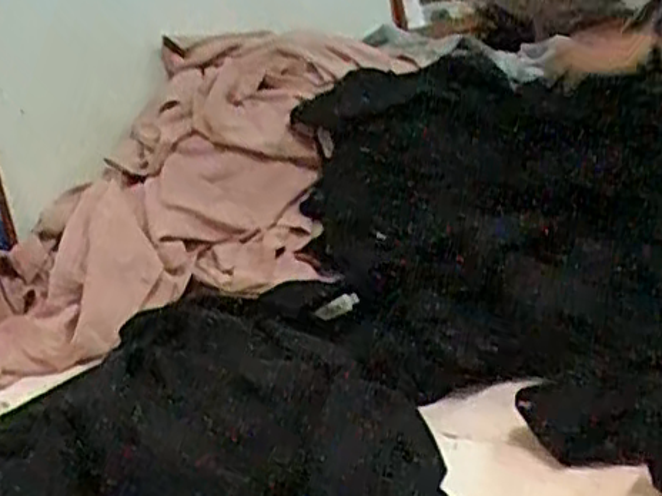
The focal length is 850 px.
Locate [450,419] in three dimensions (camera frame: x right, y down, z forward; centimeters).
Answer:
(11.6, 16.7, 82.5)

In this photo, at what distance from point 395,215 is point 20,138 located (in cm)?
73.3

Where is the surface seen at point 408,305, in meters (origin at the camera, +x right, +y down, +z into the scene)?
(0.168, 0.125, 1.833)

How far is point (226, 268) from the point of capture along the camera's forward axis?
4.210 feet

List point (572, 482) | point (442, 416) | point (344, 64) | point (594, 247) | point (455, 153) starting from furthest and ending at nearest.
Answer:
point (455, 153) > point (344, 64) > point (594, 247) > point (442, 416) > point (572, 482)

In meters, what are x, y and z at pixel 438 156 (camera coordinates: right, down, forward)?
(0.213, -0.182, 1.679)

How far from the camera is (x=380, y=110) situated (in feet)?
5.298

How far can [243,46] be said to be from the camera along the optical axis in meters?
1.495

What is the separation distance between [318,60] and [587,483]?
944 mm

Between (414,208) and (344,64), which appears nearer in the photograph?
(344,64)

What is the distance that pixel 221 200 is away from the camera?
134.4 cm

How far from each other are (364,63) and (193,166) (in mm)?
372

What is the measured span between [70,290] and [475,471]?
2.174 feet

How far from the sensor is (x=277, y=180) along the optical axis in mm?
1360

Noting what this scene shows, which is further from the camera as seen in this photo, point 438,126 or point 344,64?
point 438,126

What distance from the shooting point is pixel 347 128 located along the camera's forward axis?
1.599 m

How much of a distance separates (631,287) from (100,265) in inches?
28.60

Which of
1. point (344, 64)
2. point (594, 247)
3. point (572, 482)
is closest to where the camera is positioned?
point (572, 482)

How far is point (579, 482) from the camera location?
0.695 metres

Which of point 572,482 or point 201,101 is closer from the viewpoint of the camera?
point 572,482

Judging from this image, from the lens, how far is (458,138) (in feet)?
5.417

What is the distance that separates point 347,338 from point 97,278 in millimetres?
452

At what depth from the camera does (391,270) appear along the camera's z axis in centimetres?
166.7
